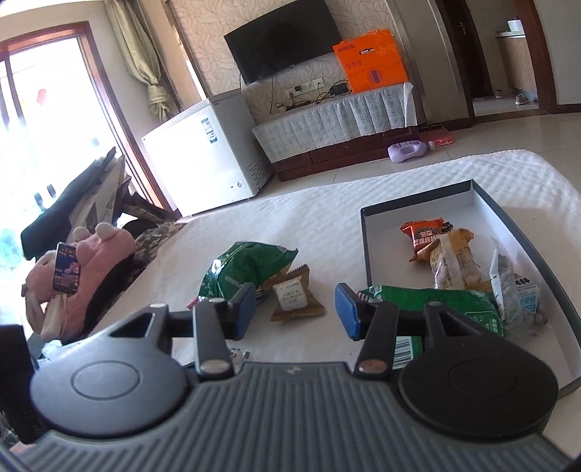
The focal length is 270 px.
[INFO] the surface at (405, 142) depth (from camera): 167.0 cm.
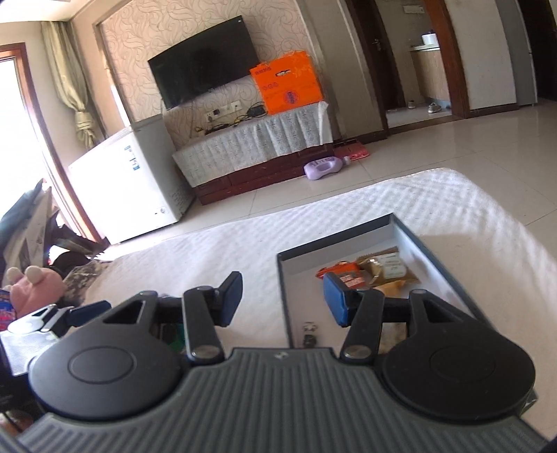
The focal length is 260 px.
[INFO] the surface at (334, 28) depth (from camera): 168.2 cm.
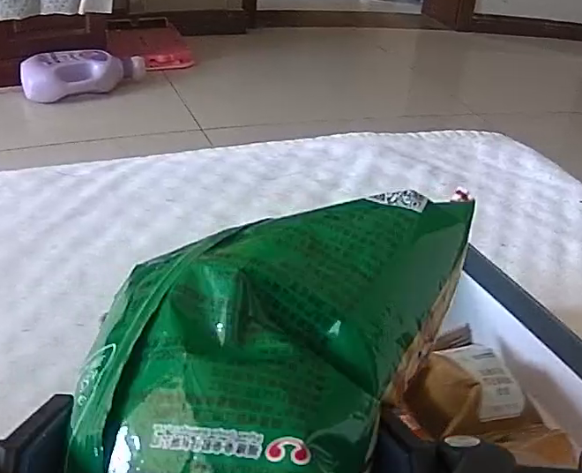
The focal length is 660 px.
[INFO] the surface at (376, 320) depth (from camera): 12.2 cm.
